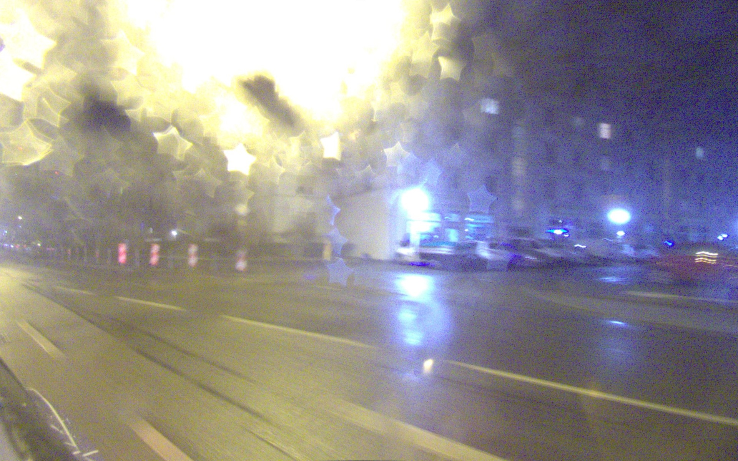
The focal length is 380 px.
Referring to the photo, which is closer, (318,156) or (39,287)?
(39,287)

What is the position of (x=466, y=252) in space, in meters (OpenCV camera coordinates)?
(5.10, 1.11, 19.03)

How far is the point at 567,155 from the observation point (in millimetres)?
33071

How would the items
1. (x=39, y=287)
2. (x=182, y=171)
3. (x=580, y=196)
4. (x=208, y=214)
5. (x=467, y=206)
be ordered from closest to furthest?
(x=39, y=287) → (x=467, y=206) → (x=580, y=196) → (x=208, y=214) → (x=182, y=171)

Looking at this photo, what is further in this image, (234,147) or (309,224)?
(234,147)

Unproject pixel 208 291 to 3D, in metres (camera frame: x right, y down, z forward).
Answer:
(-7.14, 2.80, 17.72)

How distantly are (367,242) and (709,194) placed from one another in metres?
43.0

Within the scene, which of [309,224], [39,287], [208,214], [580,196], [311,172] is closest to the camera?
[39,287]

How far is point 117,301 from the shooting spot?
66.9ft

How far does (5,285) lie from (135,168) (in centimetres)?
5205

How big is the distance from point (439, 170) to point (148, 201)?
137 ft

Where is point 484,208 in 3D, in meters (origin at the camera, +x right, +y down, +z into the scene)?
(9.08, -1.52, 28.71)

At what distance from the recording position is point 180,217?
44119 millimetres

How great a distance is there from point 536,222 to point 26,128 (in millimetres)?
42938

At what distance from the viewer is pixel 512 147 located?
30.3m

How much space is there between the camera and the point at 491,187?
31449mm

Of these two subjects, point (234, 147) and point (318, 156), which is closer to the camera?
point (318, 156)

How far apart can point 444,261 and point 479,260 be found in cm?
254

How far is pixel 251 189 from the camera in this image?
3360 centimetres

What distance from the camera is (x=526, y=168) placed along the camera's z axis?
102 feet

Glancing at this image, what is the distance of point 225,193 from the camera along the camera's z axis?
36.6m

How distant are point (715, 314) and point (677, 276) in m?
6.85

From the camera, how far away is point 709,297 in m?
8.94
